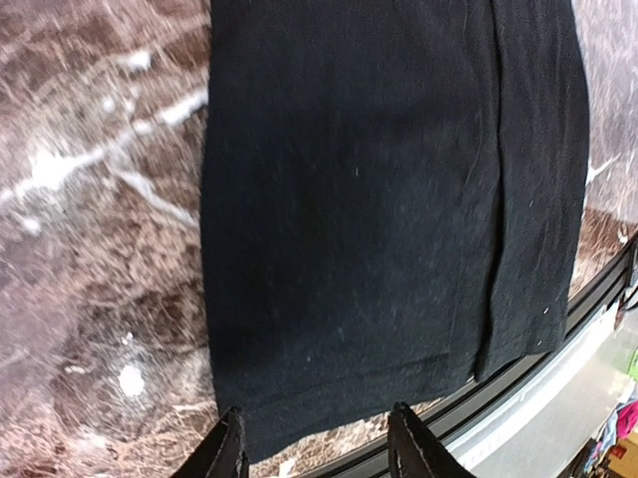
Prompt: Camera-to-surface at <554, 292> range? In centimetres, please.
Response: From the viewpoint of this photo, the surface at <554, 292> is 21.4 centimeters away.

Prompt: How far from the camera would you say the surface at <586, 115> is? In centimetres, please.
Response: Along the camera's viewing axis, the surface at <586, 115> is 19.4 centimeters out.

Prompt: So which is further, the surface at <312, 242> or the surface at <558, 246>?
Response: Between the surface at <558, 246> and the surface at <312, 242>, the one that lies farther from the camera is the surface at <558, 246>.

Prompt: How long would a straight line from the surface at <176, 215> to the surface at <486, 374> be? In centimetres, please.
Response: The surface at <176, 215> and the surface at <486, 374> sit about 20.7 centimeters from each other.

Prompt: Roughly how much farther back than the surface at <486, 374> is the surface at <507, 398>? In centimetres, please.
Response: The additional distance from the camera to the surface at <507, 398>, beyond the surface at <486, 374>, is 4.3 centimeters.

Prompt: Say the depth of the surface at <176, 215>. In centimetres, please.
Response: Relative to the camera, the surface at <176, 215> sits at a depth of 11.7 centimeters.

